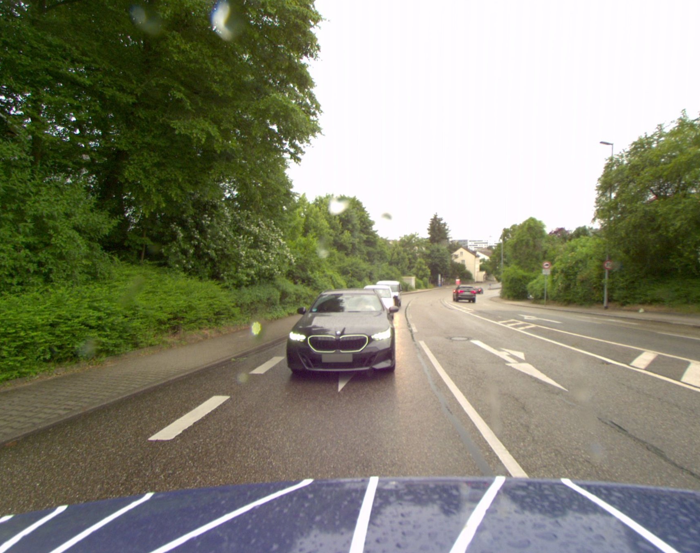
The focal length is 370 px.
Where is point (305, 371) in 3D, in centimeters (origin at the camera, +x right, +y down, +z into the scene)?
(-67, 150, 590)

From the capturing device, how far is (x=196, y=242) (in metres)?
12.5

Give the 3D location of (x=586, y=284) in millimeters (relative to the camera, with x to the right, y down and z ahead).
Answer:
(16187, 604, 24325)

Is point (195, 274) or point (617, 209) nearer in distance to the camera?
point (195, 274)

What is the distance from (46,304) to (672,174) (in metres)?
23.0

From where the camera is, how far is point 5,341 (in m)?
5.70

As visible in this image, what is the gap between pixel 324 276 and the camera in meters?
26.5

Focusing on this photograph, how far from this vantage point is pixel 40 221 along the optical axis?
669 centimetres

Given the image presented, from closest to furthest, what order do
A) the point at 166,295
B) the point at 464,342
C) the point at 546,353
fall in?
the point at 546,353 < the point at 166,295 < the point at 464,342

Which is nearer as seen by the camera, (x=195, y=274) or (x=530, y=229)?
(x=195, y=274)

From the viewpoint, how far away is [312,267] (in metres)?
25.1

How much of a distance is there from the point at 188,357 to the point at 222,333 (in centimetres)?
281

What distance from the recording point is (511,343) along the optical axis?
33.5 feet

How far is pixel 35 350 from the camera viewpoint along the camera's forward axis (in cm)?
603

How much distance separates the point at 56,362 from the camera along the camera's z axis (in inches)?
268

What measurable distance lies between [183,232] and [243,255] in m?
2.10

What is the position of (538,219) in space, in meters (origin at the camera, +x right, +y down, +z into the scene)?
(24.38, -7.27, 46.73)

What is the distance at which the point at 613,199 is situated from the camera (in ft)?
64.8

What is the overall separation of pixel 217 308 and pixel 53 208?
467 centimetres

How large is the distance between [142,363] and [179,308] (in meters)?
1.72

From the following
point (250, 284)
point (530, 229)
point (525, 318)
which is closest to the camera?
point (250, 284)

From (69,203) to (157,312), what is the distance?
2.74 metres

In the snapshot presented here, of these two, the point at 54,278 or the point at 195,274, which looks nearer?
the point at 54,278
